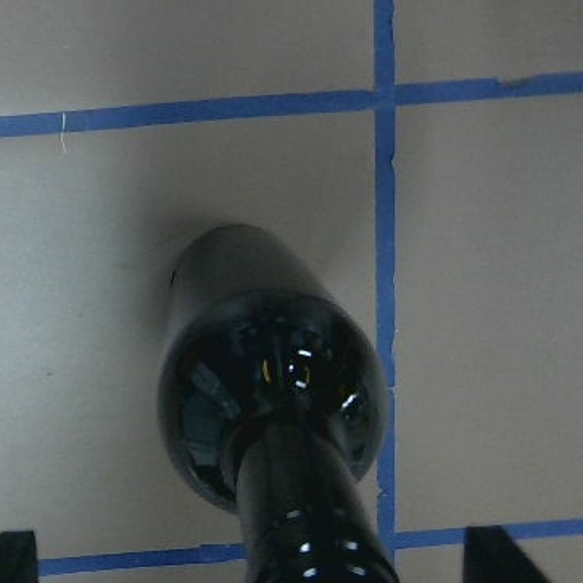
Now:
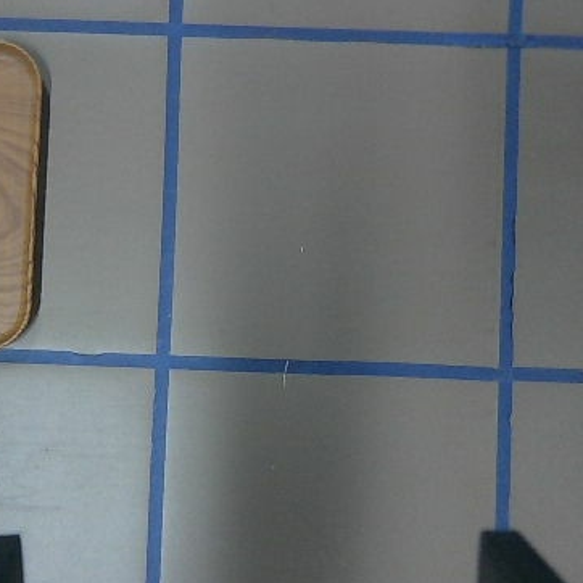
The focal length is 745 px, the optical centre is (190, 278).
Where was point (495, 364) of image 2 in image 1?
[369, 86]
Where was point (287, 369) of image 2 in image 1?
[66, 127]
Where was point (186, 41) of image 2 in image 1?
out of view
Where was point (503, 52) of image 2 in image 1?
out of view
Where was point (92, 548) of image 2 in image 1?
out of view
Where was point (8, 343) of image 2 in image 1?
out of view
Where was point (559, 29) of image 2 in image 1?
out of view
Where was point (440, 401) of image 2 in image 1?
[292, 148]
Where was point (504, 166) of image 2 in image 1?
out of view
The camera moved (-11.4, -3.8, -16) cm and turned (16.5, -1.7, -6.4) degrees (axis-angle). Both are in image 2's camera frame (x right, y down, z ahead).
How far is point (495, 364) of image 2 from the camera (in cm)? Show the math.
Same point in image 1: (369, 86)
Lens distortion: small
Without the rotation = (369, 86) rotated by (-16.5, 1.7, 6.4) degrees = (395, 325)
Shift in x = 395 − 495 = -100 px
Pixels from centre = 395 − 190 = 205 px
Depth = (focal length × move right − pixels from centre × move ahead) ÷ shift = (745 × (-11.4) − 205 × (-16)) ÷ (-100) = (-8493 − (-3280)) ÷ (-100) = -5213 ÷ (-100) = 52.1 cm
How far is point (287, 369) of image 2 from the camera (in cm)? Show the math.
Same point in image 1: (66, 127)
Lens distortion: small
Without the rotation = (66, 127) rotated by (-16.5, 1.7, 6.4) degrees = (96, 332)
Shift in x = 96 − 287 = -191 px
Pixels from centre = 96 − 190 = -94 px
Depth = (focal length × move right − pixels from centre × move ahead) ÷ shift = (745 × (-11.4) − (-94) × (-16)) ÷ (-191) = (-8493 − 1504) ÷ (-191) = -9997 ÷ (-191) = 52.3 cm
